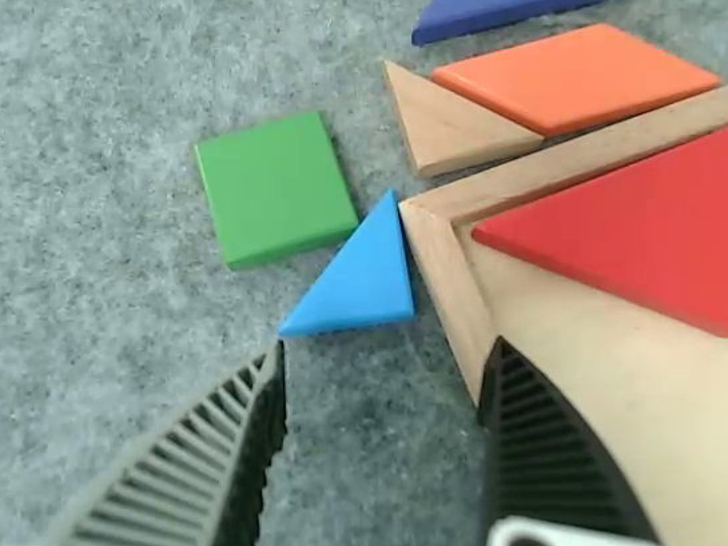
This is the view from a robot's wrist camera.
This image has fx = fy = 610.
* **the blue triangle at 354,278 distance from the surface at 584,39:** 89 mm
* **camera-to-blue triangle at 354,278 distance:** 132 mm
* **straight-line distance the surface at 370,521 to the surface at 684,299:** 85 mm
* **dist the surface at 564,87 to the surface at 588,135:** 14 mm
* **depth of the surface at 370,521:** 132 mm
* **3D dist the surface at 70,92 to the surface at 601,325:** 140 mm
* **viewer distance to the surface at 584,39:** 160 mm
